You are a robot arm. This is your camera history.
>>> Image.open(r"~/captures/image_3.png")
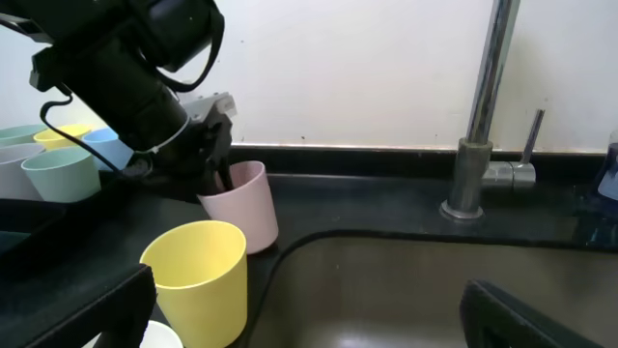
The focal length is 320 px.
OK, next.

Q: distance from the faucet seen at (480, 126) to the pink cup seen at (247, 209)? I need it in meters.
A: 0.270 m
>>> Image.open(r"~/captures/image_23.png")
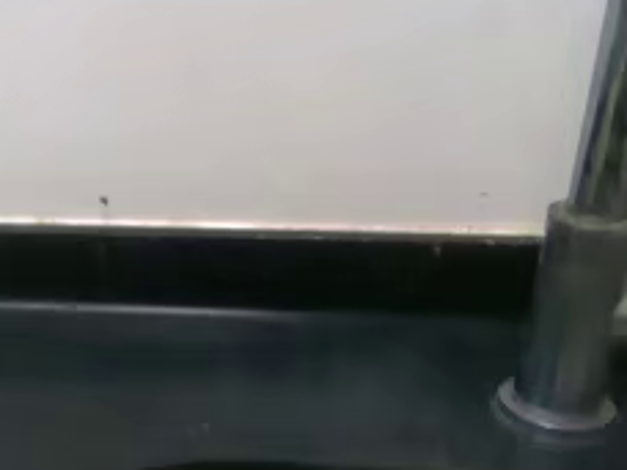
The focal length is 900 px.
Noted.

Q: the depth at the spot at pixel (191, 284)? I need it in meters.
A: 0.490 m
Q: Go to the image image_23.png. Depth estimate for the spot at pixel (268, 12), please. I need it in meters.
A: 0.465 m
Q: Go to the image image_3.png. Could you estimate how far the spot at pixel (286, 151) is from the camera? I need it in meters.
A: 0.496 m
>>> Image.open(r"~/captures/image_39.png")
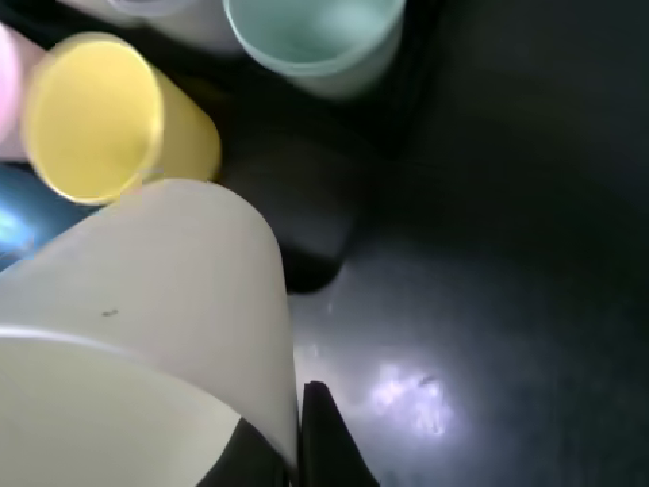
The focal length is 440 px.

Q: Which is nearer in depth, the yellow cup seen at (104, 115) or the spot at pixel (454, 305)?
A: the yellow cup seen at (104, 115)
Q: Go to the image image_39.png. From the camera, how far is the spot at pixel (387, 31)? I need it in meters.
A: 0.181 m
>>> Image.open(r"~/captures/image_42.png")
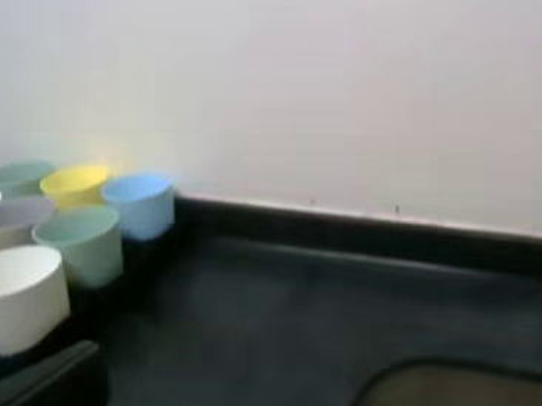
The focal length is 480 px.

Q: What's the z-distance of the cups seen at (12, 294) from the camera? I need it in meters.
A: 0.400 m
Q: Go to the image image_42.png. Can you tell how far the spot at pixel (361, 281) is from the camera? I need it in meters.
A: 0.496 m
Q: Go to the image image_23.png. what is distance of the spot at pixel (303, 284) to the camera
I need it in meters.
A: 0.493 m
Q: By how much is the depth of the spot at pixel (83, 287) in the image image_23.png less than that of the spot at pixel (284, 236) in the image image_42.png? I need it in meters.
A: 0.082 m
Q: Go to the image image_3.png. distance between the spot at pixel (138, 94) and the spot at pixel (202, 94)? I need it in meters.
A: 0.272 m
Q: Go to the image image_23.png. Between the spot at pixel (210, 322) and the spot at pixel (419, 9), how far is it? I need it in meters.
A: 0.187 m
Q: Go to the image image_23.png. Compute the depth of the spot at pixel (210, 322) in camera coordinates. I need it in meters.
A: 0.478 m
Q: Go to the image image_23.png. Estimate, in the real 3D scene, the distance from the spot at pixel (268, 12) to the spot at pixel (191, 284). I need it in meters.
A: 0.146 m
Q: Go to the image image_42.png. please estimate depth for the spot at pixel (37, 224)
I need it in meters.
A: 0.499 m
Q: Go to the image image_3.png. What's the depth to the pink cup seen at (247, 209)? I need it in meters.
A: 0.310 m
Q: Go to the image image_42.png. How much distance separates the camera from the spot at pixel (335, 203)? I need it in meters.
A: 0.550 m
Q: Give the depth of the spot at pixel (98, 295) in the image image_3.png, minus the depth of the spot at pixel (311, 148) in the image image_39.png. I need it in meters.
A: -0.186 m
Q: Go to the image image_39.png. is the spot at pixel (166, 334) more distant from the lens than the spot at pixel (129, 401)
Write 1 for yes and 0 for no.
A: 0
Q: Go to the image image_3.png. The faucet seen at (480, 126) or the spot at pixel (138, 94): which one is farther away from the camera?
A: the faucet seen at (480, 126)
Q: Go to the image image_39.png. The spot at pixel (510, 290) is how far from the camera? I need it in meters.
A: 0.246 m
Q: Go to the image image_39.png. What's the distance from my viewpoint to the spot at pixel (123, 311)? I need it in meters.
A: 0.063 m
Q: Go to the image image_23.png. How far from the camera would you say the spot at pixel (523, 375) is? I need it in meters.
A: 0.424 m
